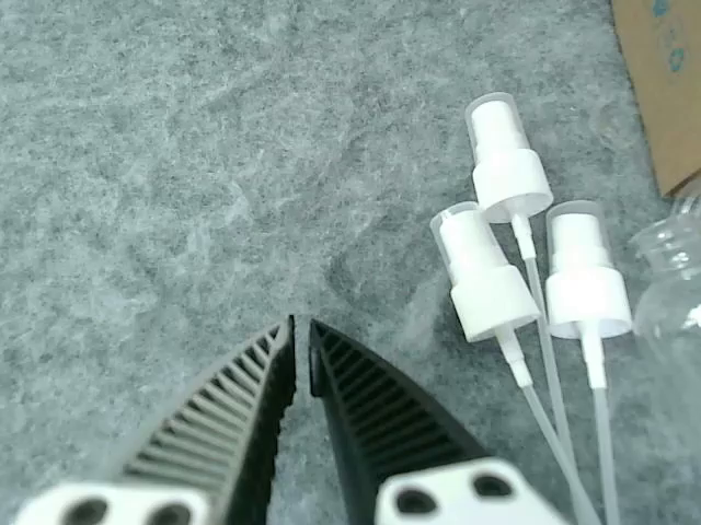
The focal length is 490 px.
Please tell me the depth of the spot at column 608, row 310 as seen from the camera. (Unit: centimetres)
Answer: 13.9
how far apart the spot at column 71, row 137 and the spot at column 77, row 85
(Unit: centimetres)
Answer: 2.6
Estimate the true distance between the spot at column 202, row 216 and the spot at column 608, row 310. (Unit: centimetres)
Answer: 13.3
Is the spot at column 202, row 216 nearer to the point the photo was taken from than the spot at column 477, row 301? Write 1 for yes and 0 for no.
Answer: 0
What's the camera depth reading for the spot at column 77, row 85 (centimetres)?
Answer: 20.3
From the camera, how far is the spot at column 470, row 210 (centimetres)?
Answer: 15.8
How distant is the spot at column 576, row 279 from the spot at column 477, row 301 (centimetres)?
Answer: 3.2
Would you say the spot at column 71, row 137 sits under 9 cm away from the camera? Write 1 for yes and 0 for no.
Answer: 0
